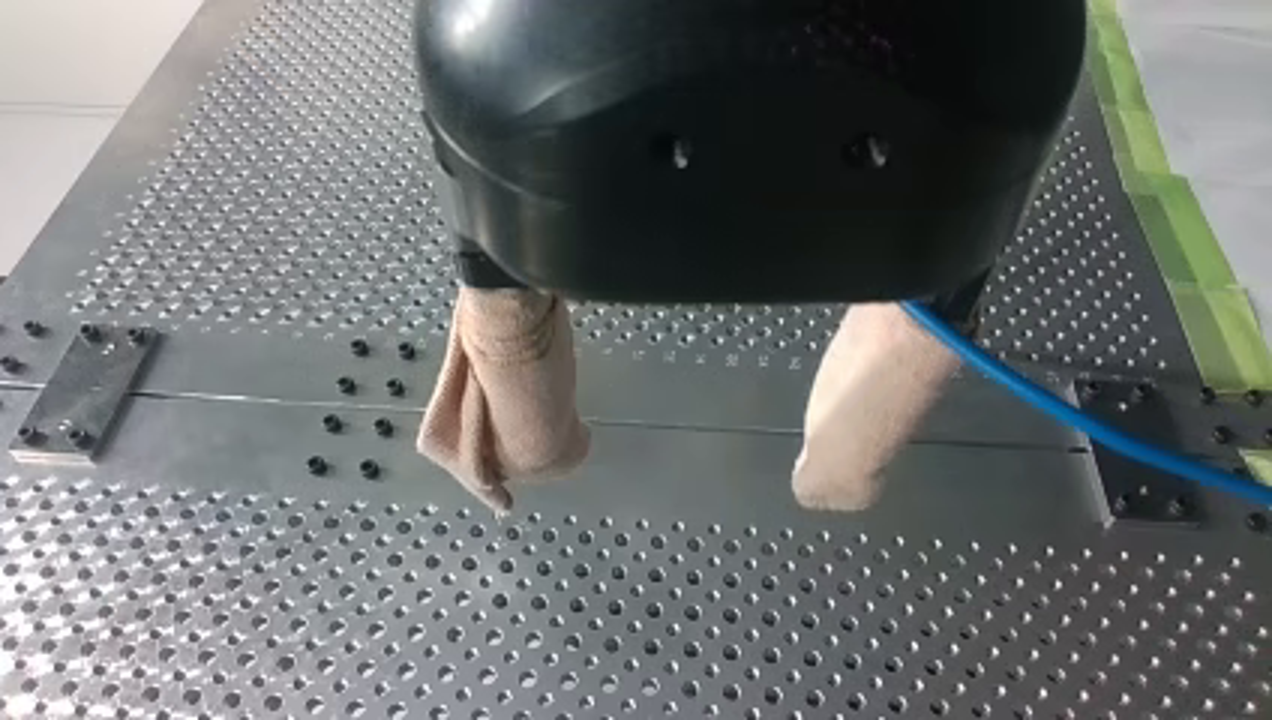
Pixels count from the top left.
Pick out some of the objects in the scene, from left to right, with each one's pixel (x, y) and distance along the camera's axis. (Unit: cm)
- black metal plate: [70, 418]; 54.1 cm
- green tape: [1228, 346]; 59.7 cm

